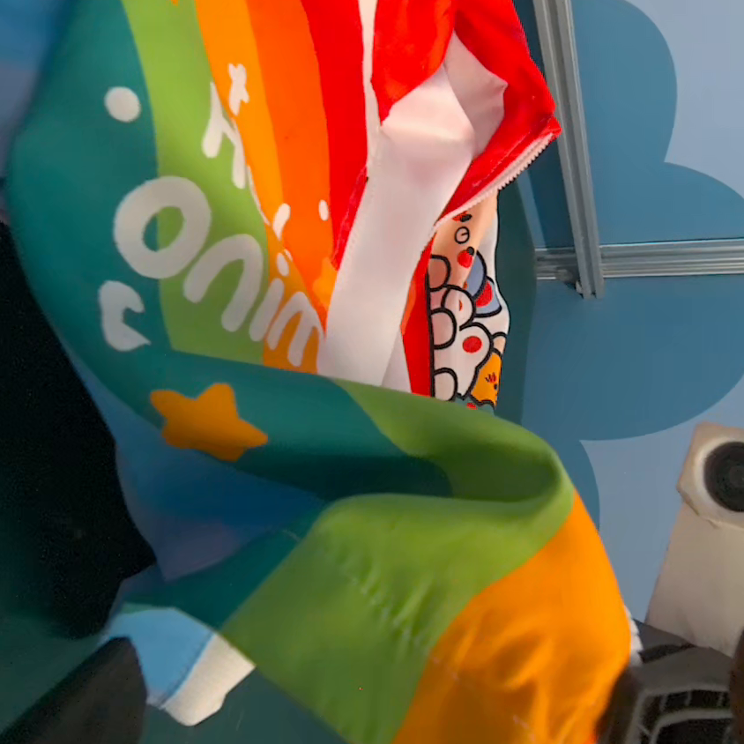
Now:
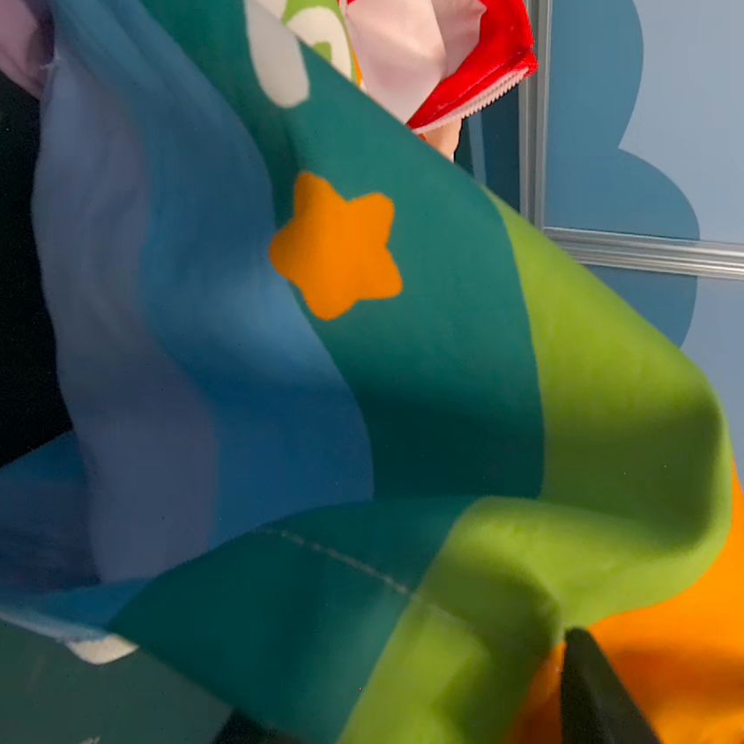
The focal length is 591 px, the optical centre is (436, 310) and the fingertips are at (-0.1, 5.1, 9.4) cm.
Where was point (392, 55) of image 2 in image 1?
[425, 149]
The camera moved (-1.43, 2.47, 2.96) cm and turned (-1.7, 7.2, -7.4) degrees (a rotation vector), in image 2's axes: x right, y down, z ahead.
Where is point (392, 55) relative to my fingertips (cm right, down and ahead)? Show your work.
Same point in image 1: (425, 149)
Lens distortion: small
Without the rotation = (425, 149) rotated by (1.7, -7.2, 7.4) degrees = (372, 124)
Parallax in y = 124 - 55 = 69 px
Pixels from centre = 124 - 310 = -186 px
Depth = (focal length × move down - pixels from centre × move ahead) / parallax = (591 × 2.47 - (-186) × 2.96) / 69 = (1459.77 - (-550.56)) / 69 = 2010.33 / 69 = 29.1 cm
Right of the camera ≈ -2.2 cm
Down from the camera ≈ -11.8 cm
From the fingertips = (right, down, depth) - fingertips = (-2.2, -11.8, 29.1) - (-0.1, 5.1, 9.4) = (-2.1, -16.9, 19.7) cm
Would closing now pinch that exact spot? no
